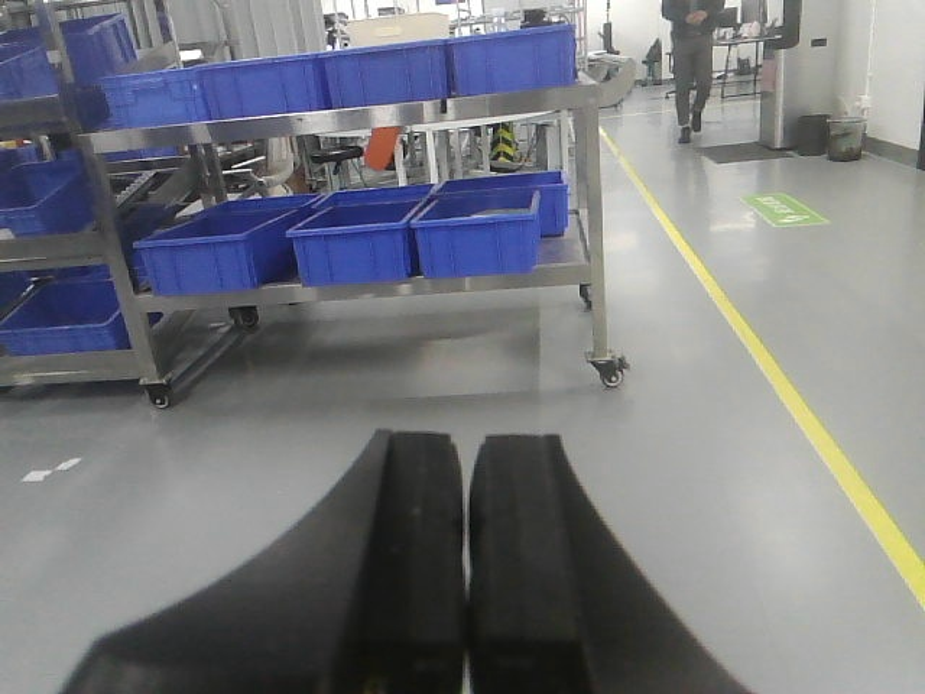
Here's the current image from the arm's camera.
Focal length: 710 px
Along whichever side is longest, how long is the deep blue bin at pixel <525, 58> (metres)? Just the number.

0.328

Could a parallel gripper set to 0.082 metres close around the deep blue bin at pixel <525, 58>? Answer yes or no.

no

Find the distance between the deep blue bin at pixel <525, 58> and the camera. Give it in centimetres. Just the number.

193.3

